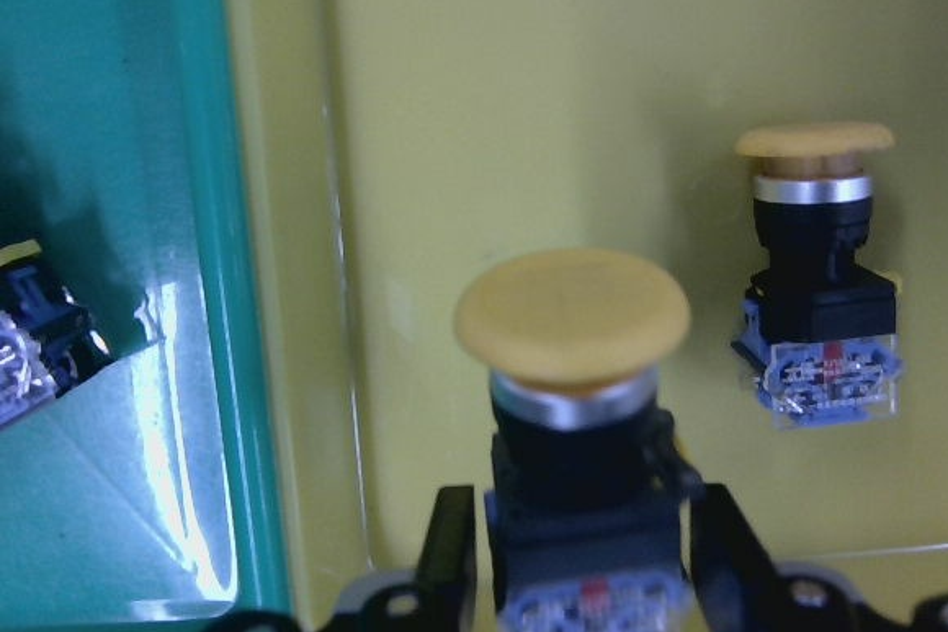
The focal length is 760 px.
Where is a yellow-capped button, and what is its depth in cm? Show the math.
Location: (572, 320)
Endpoints: (455, 320), (688, 320)
Apparent size = 688 - 455 = 233 px
Actual size ≈ 4.2 cm
Distance = focal length · actual size / apparent size = 760 · 4.2 / 233 = 13.7 cm
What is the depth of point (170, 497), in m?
0.218
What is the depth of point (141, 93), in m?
0.203
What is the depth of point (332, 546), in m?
0.211
